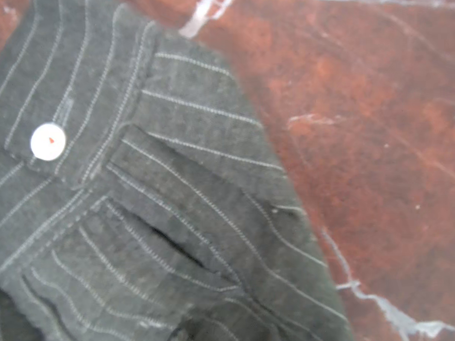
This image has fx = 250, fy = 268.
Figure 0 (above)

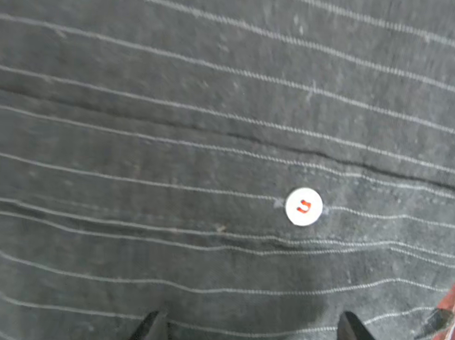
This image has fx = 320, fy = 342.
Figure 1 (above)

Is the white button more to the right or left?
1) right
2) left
1)

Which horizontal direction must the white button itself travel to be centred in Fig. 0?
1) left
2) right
2)

